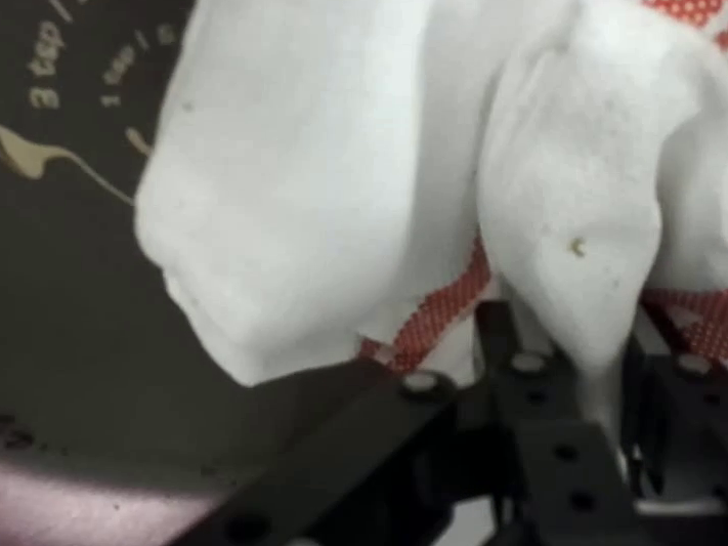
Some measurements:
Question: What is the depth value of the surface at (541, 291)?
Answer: It's about 0.139 m away.

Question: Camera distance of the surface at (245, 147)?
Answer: I'd estimate 0.154 m.

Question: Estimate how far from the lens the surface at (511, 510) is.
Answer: 0.108 m, roughly.

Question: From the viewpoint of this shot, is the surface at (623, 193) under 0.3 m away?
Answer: Yes

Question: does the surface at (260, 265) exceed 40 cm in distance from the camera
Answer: No

